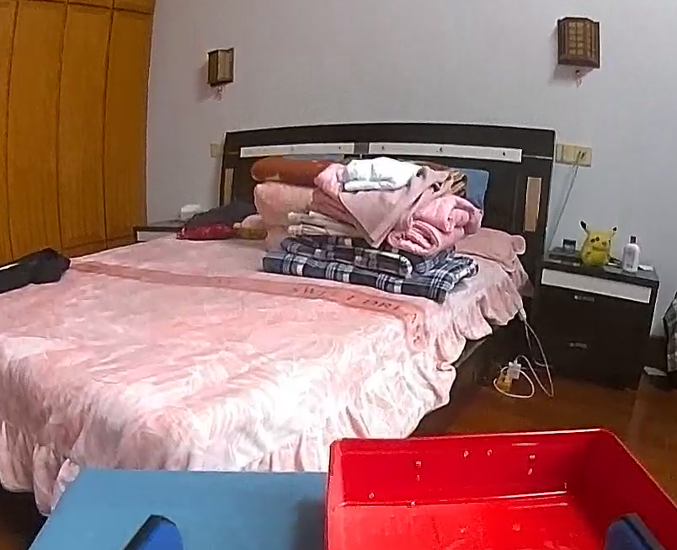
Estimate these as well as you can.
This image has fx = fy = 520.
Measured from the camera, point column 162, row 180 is 362 cm away.
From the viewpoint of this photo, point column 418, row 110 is 258 cm away.
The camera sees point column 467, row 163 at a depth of 243 cm.
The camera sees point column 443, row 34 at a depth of 244 cm.
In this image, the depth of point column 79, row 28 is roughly 295 cm.
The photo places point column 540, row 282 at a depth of 199 cm.
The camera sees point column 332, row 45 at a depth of 277 cm.
